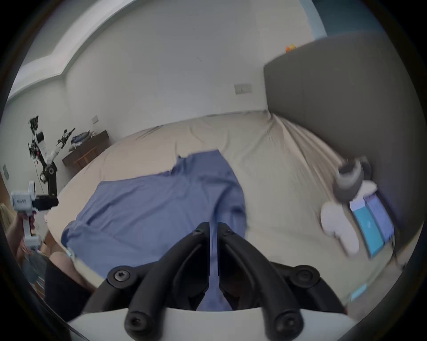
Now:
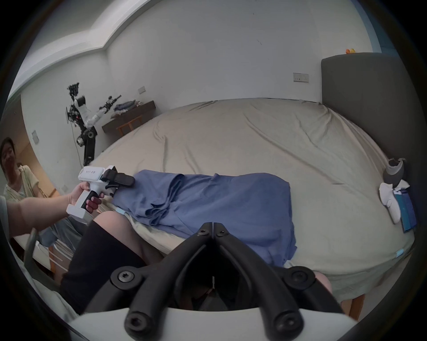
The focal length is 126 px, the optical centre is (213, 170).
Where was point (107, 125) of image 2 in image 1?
[66, 158]
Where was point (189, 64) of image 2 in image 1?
[135, 91]
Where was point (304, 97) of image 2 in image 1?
[249, 108]
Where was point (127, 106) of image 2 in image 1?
[82, 138]
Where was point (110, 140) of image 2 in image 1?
[71, 174]
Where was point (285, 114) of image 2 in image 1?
[219, 134]
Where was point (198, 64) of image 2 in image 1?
[142, 89]
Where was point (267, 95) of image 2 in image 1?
[211, 112]
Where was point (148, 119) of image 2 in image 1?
[103, 149]
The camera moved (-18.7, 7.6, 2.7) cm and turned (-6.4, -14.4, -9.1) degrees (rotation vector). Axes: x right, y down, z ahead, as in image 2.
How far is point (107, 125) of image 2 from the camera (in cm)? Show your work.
In image 1: (66, 158)
Lens distortion: too large to triangulate
Depth ≈ 149.7 cm
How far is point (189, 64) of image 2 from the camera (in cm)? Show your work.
In image 1: (135, 91)
Lens distortion: too large to triangulate
Depth ≈ 114.4 cm
